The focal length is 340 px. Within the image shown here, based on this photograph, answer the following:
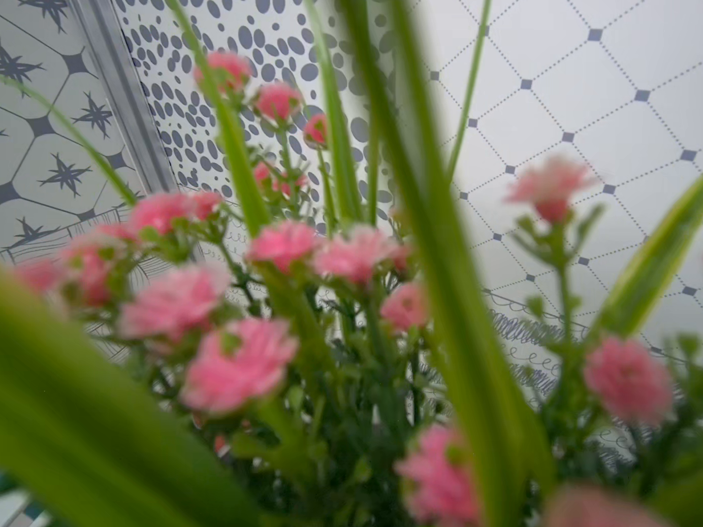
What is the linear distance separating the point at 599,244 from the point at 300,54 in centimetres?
29.5

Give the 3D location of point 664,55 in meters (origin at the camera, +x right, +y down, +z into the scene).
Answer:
(0.176, -0.109, 0.167)

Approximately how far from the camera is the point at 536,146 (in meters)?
0.229

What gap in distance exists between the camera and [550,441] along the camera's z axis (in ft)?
0.254

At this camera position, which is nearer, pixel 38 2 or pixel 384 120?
pixel 384 120

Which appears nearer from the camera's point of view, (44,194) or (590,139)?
(590,139)

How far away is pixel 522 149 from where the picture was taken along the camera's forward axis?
9.30 inches

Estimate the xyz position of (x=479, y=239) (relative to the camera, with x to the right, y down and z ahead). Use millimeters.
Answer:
(115, -20, 291)

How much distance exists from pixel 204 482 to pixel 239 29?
382mm

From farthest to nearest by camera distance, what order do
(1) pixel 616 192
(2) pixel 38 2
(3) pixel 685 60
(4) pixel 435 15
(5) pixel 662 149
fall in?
(2) pixel 38 2 → (4) pixel 435 15 → (1) pixel 616 192 → (5) pixel 662 149 → (3) pixel 685 60

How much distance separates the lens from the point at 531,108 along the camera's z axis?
221mm

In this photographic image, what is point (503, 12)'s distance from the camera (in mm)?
208

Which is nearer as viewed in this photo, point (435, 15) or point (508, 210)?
point (435, 15)

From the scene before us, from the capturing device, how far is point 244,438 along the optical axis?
76mm

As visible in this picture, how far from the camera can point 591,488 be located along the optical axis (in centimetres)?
6.6

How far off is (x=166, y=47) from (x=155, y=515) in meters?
0.481

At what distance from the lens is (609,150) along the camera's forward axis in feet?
0.664

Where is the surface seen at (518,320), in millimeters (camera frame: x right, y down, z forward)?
(158, 49, 302)

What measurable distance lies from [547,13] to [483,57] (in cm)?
4.4

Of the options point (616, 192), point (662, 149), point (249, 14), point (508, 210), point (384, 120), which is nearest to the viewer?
point (384, 120)

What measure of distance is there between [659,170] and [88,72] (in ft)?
1.993

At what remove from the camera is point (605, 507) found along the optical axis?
5.4cm

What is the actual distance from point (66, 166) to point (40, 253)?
105mm
